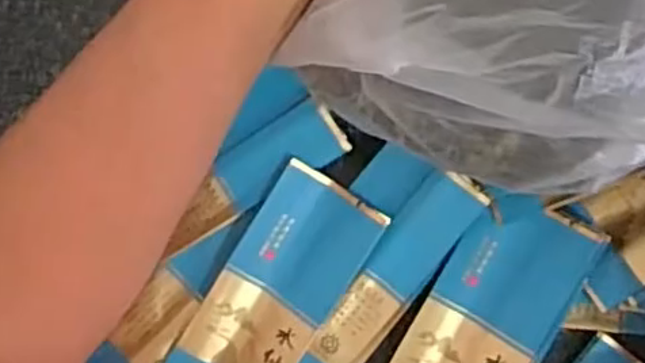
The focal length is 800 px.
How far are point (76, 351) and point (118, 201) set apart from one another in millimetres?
75

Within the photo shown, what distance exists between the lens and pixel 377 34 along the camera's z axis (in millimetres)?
247

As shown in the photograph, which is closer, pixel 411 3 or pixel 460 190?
pixel 411 3

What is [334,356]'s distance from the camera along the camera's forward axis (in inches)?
14.84

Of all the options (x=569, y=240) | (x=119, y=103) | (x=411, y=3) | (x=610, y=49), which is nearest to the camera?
(x=610, y=49)

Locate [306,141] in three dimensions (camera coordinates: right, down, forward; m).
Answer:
(-0.007, -0.018, 0.368)

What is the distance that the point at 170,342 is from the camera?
1.272ft

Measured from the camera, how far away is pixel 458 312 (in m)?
0.369

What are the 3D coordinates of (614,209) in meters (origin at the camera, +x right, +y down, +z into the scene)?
(0.132, 0.013, 0.369)

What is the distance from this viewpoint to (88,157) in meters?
0.285

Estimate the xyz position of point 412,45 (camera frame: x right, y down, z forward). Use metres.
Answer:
(0.026, -0.040, 0.242)

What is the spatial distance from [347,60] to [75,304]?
0.494ft

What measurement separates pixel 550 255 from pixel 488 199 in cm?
3.7

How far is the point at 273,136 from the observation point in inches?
14.65

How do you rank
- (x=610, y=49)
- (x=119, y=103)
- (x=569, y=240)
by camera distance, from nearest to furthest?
(x=610, y=49) < (x=119, y=103) < (x=569, y=240)

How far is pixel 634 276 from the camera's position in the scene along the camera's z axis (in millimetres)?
362

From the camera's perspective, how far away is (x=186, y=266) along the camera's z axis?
0.389m

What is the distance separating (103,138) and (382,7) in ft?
0.358

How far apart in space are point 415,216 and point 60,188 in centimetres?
15.9

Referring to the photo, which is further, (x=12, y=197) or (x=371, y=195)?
(x=371, y=195)

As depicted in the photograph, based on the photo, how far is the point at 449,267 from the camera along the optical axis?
372 mm

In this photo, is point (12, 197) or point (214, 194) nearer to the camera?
point (12, 197)

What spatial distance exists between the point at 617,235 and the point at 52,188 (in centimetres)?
24.7
